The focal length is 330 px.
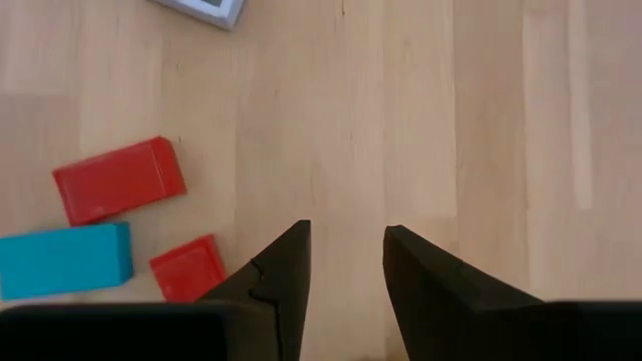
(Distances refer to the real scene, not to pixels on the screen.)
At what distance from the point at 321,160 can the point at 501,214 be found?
11.9cm

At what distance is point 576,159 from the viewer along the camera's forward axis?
0.212 metres

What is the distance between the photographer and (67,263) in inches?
6.74

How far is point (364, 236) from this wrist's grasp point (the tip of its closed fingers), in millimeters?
94

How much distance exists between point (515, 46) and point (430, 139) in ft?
0.285

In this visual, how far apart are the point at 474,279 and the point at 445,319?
10mm

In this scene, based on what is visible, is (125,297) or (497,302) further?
(125,297)

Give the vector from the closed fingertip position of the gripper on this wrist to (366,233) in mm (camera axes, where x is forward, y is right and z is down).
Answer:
(91, 18, 15)

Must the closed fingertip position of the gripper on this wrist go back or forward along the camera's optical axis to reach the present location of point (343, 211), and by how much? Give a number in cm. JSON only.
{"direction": "forward", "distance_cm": 9.1}

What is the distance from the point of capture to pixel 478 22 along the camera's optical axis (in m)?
0.214

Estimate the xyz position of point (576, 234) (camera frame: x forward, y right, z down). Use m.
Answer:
(0.208, 0.166, 0.036)

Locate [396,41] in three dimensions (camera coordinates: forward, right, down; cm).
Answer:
(20.9, 5.0, -8.8)

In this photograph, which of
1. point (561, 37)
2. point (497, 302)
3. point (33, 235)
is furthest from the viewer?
point (561, 37)

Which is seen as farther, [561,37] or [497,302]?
[561,37]

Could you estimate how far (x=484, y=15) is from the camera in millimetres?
214

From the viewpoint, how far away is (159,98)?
19.8 centimetres

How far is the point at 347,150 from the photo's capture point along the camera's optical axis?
0.666 feet

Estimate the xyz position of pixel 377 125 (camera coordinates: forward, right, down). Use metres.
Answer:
(0.205, 0.037, -0.033)

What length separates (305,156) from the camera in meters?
0.201

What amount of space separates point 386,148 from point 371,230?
5.1cm

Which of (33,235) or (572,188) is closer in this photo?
(33,235)

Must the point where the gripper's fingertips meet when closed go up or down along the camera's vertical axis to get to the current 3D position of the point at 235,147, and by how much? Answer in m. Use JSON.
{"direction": "up", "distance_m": 0.037}

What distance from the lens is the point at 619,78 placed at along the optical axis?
0.713 feet

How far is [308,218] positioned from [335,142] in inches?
1.94

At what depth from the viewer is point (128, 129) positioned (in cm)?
19.6

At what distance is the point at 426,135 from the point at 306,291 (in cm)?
14.9

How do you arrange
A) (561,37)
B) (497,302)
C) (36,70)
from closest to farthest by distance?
(497,302)
(36,70)
(561,37)
